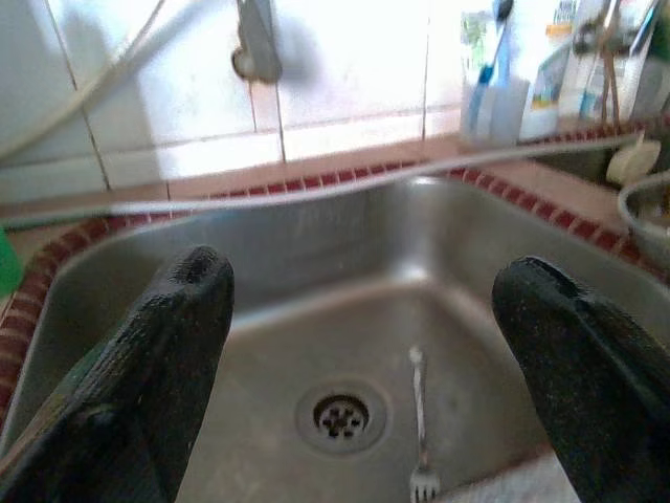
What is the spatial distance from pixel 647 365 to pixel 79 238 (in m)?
0.38

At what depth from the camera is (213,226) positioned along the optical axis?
1.300 feet

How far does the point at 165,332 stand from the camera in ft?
0.22

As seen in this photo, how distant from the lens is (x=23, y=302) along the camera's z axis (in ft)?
0.87

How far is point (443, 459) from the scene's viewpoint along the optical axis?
0.33 metres

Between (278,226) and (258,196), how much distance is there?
0.04 meters

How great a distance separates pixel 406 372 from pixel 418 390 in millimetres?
23

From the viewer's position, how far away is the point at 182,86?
408 mm

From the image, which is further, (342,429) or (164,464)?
(342,429)

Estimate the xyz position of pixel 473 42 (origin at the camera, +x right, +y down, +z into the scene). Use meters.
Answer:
(0.131, -0.207, 0.418)

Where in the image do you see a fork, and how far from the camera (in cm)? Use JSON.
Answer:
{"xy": [419, 419], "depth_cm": 36.2}

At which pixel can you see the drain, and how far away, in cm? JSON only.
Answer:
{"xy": [339, 417], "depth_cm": 36.8}

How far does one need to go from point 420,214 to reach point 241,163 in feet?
0.67

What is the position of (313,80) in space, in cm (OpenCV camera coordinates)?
(-3.0, -18.4, 45.7)

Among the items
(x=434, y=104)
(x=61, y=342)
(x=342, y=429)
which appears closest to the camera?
(x=61, y=342)

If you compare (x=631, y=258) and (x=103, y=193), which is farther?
(x=103, y=193)

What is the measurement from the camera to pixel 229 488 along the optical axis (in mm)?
315

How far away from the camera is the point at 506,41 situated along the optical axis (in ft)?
1.34

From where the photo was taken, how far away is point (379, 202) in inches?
17.74
